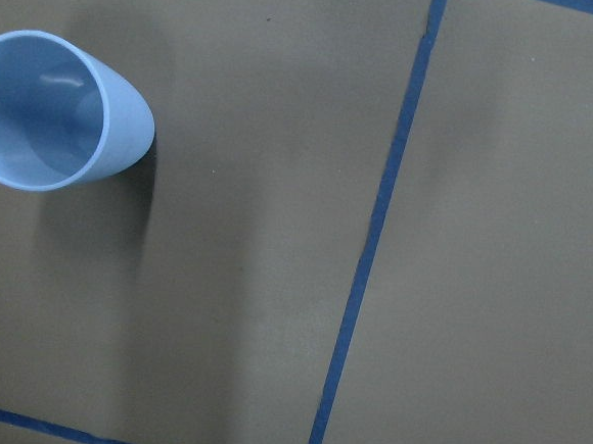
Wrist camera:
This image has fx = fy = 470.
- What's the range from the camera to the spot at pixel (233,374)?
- 0.357m.
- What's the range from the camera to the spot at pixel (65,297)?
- 0.354m.
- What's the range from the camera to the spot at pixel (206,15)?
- 0.322m.
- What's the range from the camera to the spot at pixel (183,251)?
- 0.345m.
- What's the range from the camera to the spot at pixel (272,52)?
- 0.324m.
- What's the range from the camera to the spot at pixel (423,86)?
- 0.322m.
